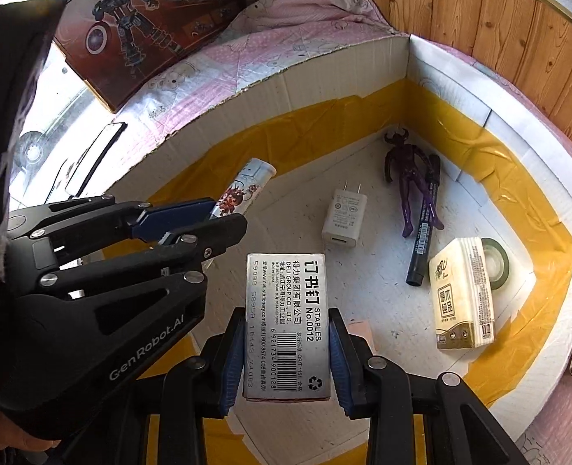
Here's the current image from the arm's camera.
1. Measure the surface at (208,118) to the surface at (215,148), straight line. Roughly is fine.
Around 1 in
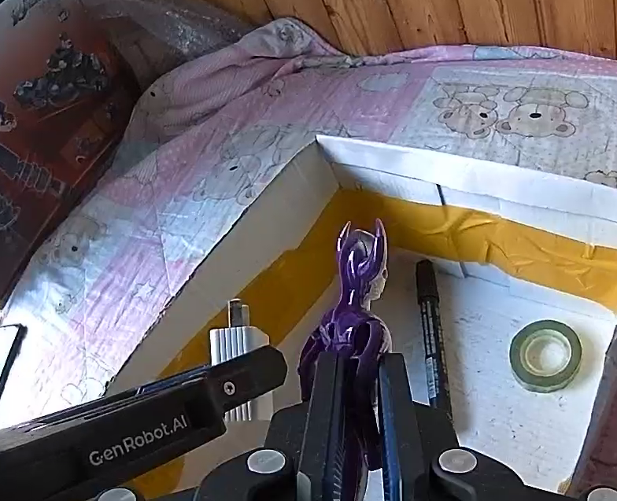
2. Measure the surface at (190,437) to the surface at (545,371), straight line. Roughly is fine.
Around 9 in
